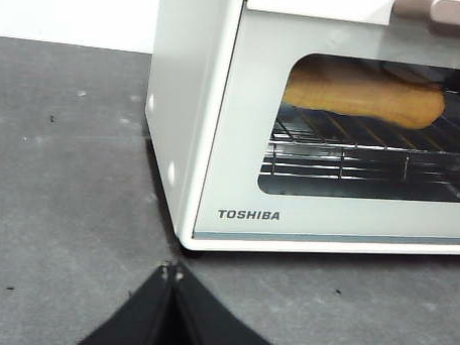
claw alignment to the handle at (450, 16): 4.8 inches to the right, 2.7 inches up
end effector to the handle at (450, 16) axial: 4.4 inches
